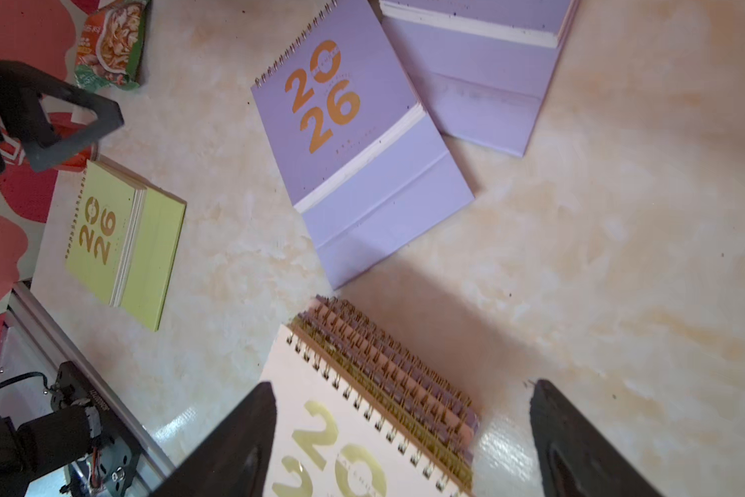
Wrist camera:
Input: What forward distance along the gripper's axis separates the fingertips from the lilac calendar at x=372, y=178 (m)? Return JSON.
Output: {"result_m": 0.211}
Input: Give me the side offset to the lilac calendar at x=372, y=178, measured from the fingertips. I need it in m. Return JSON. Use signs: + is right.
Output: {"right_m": -0.026}
